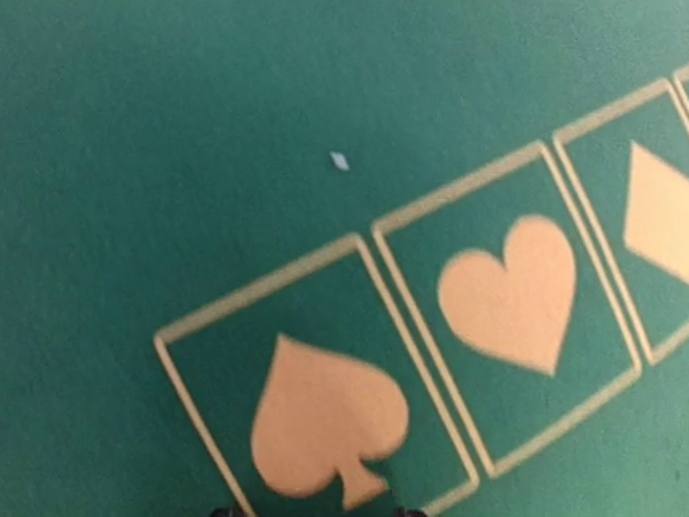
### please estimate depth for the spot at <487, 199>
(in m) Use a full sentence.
The spot at <487, 199> sits 0.106 m from the camera.

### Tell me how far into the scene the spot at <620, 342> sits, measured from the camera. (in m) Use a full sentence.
Along the camera's viewing axis, the spot at <620, 342> is 0.109 m out.

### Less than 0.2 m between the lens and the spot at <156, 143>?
Yes

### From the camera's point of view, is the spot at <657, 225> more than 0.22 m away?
No

